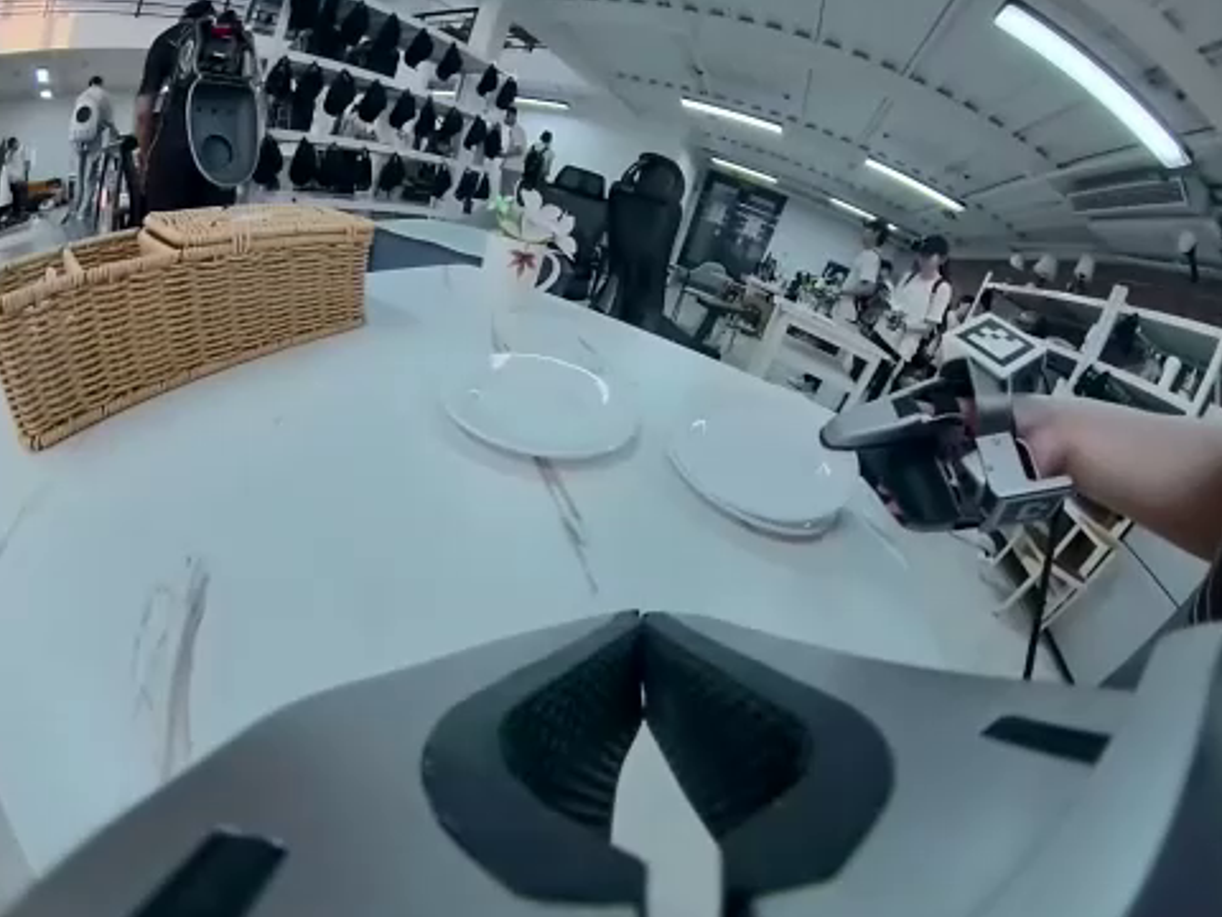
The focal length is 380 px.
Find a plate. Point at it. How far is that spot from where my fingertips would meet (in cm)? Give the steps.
Where the fingertips would meet: pixel (660, 596), depth ≈ 11.0 cm
Plate: pixel (528, 403), depth ≈ 29.9 cm
Ahead = object depth - fingertip depth = 29.9 - 11.0 = 18.9 cm
Right of the fingertips ≈ -9.2 cm
Down from the fingertips ≈ -6.7 cm
Straight-line distance = √(ahead² + right² + down²) = √(18.9² + (-9.2)² + (-6.7)²) = 22.1 cm
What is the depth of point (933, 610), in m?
0.220
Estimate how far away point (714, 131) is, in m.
4.225
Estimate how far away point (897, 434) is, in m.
0.256
